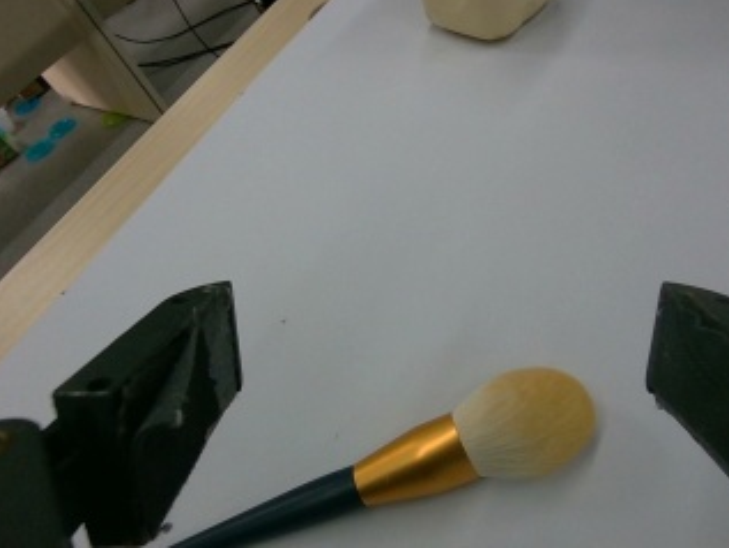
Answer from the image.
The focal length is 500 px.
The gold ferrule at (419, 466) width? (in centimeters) 2.3 centimetres
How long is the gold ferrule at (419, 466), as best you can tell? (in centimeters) 4.5 centimetres
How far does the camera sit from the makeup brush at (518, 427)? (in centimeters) 18.5 centimetres
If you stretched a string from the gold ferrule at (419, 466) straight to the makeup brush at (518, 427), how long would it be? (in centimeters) 4.1 centimetres
